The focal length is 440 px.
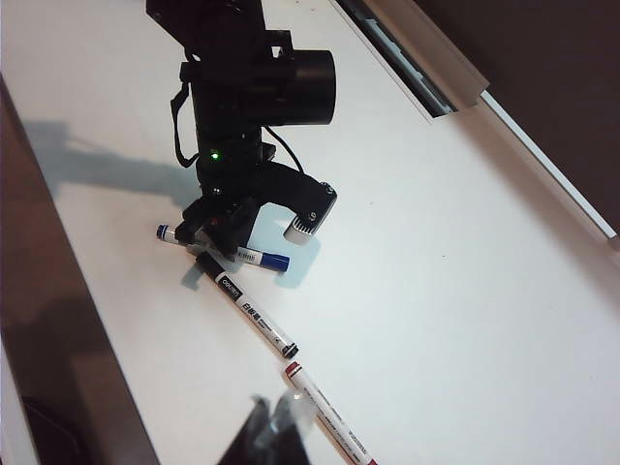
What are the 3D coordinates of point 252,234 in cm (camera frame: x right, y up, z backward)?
(-7.4, -0.4, -51.4)

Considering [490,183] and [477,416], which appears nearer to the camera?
[477,416]

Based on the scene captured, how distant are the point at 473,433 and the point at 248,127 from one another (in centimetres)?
38.7

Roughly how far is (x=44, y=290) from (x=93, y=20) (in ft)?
2.589

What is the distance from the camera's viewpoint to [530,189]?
71.5 cm

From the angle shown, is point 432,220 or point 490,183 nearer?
point 432,220

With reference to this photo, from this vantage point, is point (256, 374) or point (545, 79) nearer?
point (256, 374)

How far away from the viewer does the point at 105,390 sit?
1.056 metres

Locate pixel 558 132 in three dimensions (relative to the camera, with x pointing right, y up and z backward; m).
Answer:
(0.384, 0.156, -0.701)

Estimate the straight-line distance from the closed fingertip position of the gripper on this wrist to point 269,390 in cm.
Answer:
35.4

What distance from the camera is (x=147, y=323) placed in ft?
1.401

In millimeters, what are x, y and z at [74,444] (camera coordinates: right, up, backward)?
(-499, -441, -913)

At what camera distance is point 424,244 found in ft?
1.922

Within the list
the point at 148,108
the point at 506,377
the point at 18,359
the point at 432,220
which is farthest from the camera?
the point at 18,359

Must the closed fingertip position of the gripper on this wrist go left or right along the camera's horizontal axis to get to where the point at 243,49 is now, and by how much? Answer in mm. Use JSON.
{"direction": "left", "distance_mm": 42}

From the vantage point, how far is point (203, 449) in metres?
0.385

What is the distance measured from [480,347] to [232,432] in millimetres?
304

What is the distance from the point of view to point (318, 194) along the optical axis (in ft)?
1.323

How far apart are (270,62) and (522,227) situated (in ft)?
1.608

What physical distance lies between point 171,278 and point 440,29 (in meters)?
0.661

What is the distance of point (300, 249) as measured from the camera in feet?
1.717

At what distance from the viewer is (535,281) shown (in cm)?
61.1

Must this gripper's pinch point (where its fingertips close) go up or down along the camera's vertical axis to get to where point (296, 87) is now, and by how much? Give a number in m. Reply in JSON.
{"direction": "up", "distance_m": 0.150}

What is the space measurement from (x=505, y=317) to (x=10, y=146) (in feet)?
4.666

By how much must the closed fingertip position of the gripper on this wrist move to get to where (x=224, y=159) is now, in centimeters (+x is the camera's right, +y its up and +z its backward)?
(-7.0, 9.9, -28.5)

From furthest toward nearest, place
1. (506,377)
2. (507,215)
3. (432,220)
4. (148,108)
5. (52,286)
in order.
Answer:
(52,286)
(507,215)
(432,220)
(148,108)
(506,377)

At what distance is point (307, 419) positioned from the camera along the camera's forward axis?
16.68 inches
